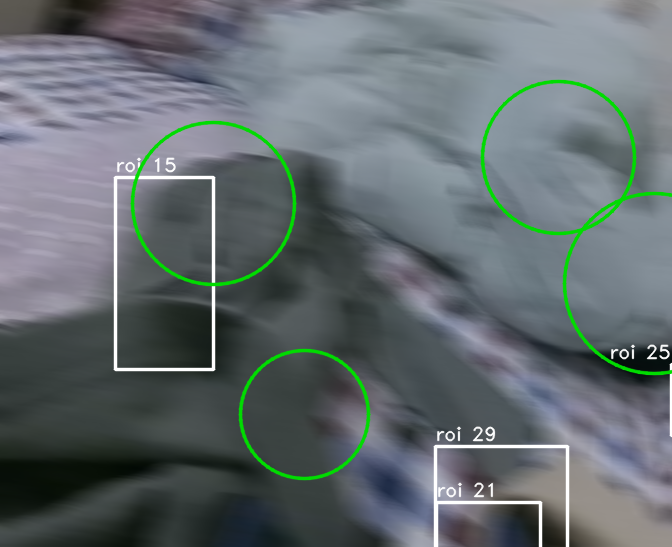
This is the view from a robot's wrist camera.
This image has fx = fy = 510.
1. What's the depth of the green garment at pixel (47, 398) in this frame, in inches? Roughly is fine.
4 inches
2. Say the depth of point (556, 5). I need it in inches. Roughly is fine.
40 inches
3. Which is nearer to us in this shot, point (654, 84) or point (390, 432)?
point (390, 432)
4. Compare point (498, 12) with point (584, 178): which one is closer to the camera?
point (584, 178)
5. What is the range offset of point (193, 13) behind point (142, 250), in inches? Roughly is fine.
17 inches
